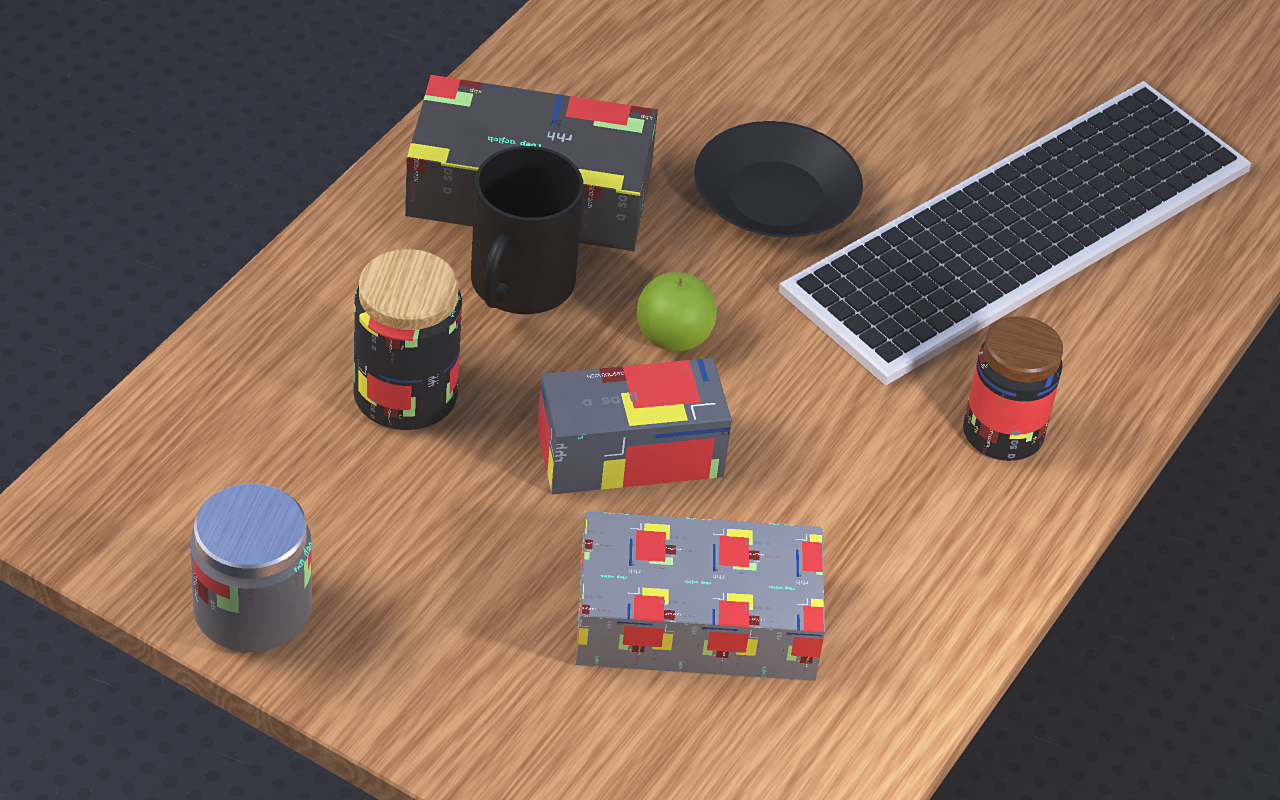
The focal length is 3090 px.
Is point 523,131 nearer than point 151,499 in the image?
No

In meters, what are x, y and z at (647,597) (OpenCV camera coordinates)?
(0.005, 0.143, 2.238)

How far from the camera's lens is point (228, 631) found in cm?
223.0

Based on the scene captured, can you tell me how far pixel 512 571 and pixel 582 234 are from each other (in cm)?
35.8

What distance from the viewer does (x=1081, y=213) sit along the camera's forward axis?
261.1 cm

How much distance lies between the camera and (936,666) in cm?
229.0

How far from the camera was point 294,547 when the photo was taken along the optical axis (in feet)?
7.199

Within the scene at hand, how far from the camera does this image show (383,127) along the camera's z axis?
11.733 feet

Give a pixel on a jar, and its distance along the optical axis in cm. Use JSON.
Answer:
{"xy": [251, 568], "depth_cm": 218.0}

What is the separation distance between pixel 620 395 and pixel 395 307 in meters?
0.185

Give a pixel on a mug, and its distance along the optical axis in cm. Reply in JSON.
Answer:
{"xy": [526, 229], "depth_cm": 243.5}

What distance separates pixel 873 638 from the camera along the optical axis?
2304 millimetres

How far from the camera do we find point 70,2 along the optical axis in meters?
3.684

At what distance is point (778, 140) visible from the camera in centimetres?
265.0

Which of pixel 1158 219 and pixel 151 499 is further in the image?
pixel 1158 219

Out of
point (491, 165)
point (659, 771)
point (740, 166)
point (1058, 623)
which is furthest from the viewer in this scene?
point (1058, 623)

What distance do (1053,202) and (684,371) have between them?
1.379 ft

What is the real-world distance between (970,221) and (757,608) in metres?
0.504

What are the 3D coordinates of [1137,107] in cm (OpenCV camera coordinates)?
(43.6, -25.6, 270.9)
